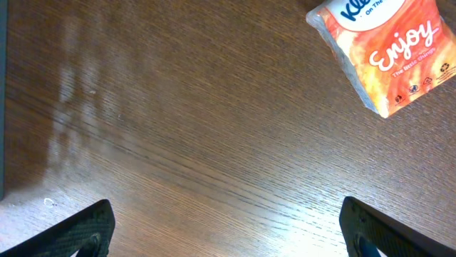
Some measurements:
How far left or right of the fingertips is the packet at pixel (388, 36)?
8.1 cm right
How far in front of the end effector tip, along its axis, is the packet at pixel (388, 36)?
5.3 cm
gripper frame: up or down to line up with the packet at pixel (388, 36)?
up
